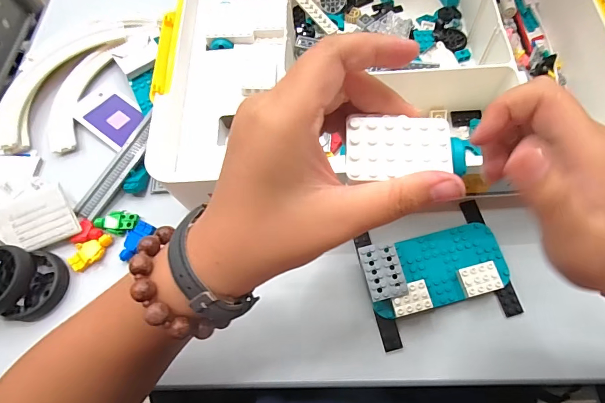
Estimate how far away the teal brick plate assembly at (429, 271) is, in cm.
31.7
